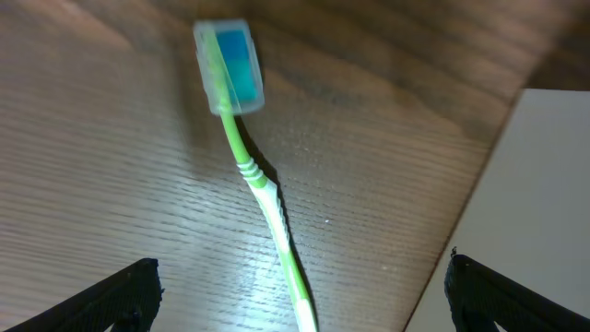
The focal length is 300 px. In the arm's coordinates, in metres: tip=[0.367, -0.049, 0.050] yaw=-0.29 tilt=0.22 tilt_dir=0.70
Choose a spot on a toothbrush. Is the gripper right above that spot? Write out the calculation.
Toothbrush: pixel (263, 187)
Going straight down, the gripper lands at: (280, 199)
Gap right in the picture ~ -0.009 m
Gap up in the picture ~ 0.008 m
Picture right, in the arm's axes = (cos(yaw), sin(yaw)) = (cos(-0.29), sin(-0.29)) = (0.958, -0.286)
Picture up, in the arm's axes = (-sin(yaw), cos(yaw)) = (0.286, 0.958)
Move = gap right * picture right + gap up * picture up = -0.009 * (0.958, -0.286) + 0.008 * (0.286, 0.958) = (-0.006, 0.010) m
Target = tip + move = (0.367, -0.049) + (-0.006, 0.010) = (0.361, -0.039) m
Distance to move = sqrt((-0.006)**2 + 0.010**2) = 0.012 m
Lined up (within 0.02 m)? 0.012 < 0.02, so yes
